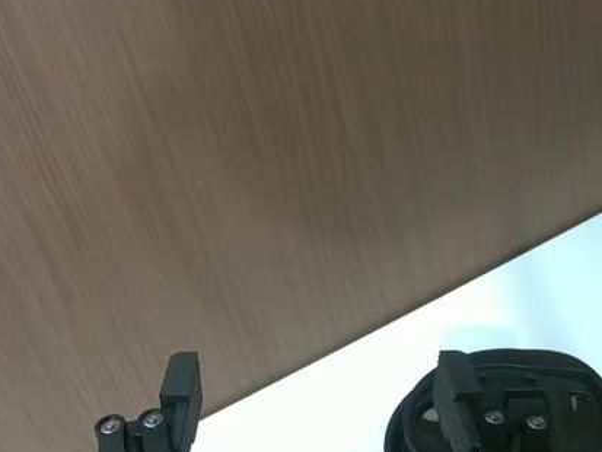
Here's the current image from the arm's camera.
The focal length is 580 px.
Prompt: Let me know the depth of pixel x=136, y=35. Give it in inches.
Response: 12.9 in

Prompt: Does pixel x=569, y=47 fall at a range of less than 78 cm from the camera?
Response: yes

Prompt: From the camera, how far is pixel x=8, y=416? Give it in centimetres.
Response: 35.1 cm

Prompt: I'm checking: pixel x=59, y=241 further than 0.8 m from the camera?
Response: no

